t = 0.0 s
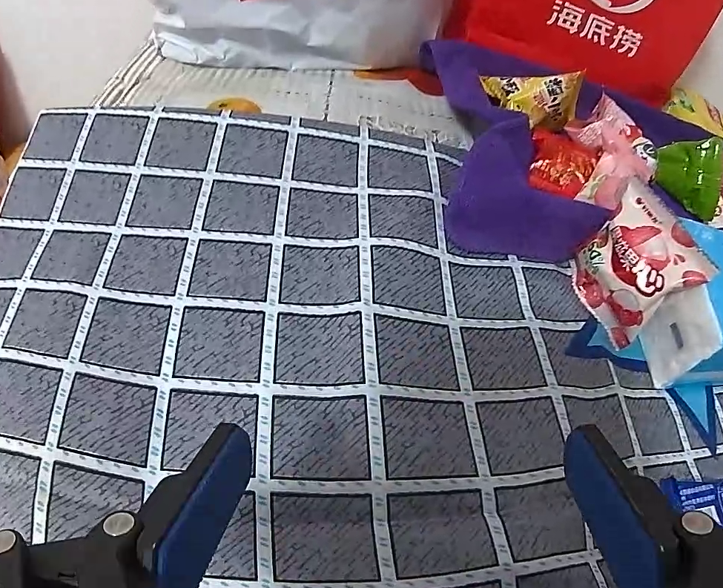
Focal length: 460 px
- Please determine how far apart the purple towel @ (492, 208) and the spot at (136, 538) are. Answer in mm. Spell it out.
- two hundred twelve millimetres
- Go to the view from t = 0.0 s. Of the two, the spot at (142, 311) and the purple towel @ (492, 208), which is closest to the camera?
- the spot at (142, 311)
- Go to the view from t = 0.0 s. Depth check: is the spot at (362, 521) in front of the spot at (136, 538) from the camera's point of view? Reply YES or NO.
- NO
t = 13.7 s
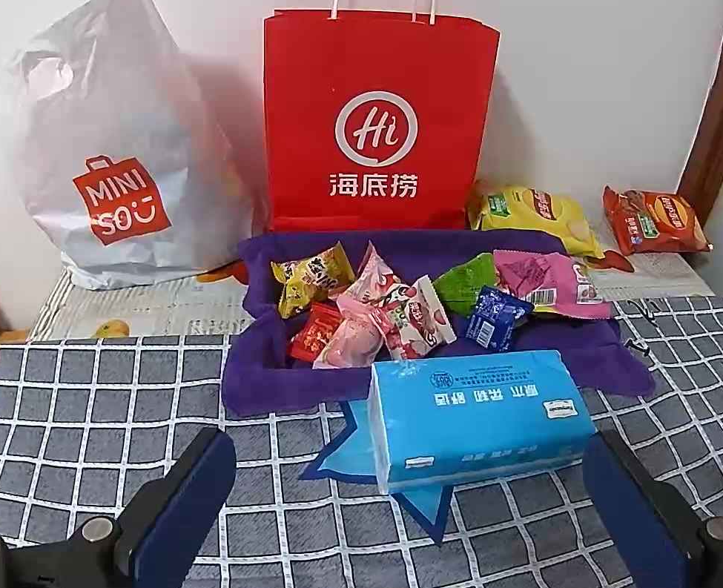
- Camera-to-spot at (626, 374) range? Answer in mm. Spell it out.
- three hundred seventy-five millimetres
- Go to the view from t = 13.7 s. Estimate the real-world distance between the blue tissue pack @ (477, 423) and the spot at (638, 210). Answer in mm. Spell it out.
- five hundred three millimetres
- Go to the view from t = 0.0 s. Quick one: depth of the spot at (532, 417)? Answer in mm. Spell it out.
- one hundred eighty-seven millimetres
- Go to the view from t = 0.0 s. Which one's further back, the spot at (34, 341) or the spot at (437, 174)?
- the spot at (437, 174)
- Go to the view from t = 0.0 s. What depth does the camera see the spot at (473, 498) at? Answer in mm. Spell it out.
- one hundred sixty-one millimetres
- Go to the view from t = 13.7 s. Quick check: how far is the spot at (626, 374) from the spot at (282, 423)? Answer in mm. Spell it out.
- three hundred fourteen millimetres
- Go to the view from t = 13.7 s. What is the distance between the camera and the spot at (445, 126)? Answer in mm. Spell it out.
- four hundred forty-seven millimetres
